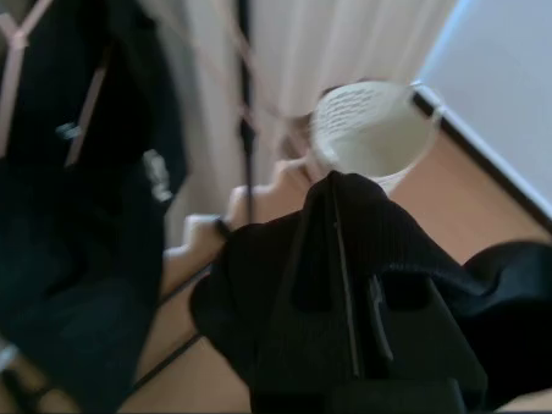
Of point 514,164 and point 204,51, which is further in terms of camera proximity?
point 514,164

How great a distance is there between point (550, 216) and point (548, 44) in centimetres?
67.7

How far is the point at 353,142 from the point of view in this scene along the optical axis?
5.364 feet

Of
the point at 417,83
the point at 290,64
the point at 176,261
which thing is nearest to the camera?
the point at 290,64

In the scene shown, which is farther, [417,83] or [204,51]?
[417,83]

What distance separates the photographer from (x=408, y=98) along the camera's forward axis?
1.379 metres

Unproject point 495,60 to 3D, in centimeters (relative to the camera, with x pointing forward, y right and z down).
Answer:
(133.4, 76.9, -51.6)

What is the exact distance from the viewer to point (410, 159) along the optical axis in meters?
1.417

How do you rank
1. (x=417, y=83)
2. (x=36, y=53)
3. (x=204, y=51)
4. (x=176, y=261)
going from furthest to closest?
(x=417, y=83)
(x=176, y=261)
(x=204, y=51)
(x=36, y=53)

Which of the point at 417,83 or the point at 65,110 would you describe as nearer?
the point at 65,110

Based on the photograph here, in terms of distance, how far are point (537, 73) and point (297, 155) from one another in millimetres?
875

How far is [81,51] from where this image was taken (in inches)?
17.55

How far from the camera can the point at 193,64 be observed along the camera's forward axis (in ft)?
2.532

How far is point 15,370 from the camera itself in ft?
4.103

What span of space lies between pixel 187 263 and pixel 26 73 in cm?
109.0

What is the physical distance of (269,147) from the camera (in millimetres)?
1272

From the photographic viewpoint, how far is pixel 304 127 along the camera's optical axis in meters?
1.399

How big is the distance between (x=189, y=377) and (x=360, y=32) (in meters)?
1.157

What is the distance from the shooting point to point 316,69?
1.128 m

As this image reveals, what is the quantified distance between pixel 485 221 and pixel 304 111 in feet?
2.850

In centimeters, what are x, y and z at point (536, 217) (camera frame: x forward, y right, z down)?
(154.3, 106.8, 4.5)

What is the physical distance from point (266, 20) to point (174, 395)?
1.081m

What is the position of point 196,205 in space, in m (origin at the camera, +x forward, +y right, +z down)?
(1.353, -0.259, -0.005)
